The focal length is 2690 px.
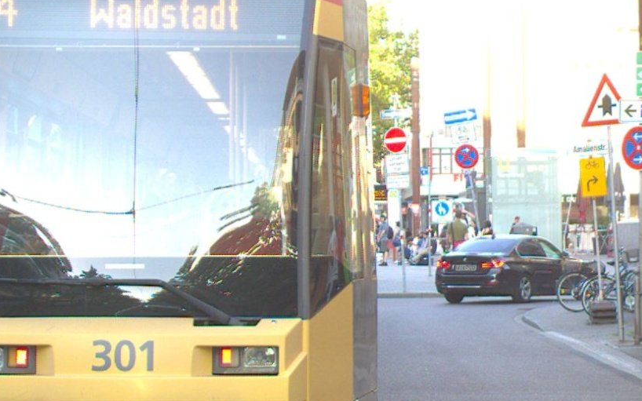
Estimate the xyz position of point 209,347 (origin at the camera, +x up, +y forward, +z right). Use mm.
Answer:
(-708, 13036, -536)

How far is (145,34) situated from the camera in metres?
13.8

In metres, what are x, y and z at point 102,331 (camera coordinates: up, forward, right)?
(-0.63, 13.10, -1.06)

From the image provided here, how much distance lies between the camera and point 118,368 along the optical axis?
511 inches

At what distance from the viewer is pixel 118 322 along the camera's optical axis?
1322cm

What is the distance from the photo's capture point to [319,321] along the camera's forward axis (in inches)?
521

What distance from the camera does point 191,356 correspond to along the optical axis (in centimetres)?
1303

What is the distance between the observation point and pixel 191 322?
13.2 metres

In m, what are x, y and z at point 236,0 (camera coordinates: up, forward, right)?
(1.02, 13.79, -0.43)

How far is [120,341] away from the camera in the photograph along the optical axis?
13033 mm

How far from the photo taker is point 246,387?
13239 mm

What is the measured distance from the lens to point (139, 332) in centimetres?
1311

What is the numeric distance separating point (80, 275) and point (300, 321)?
1.11m
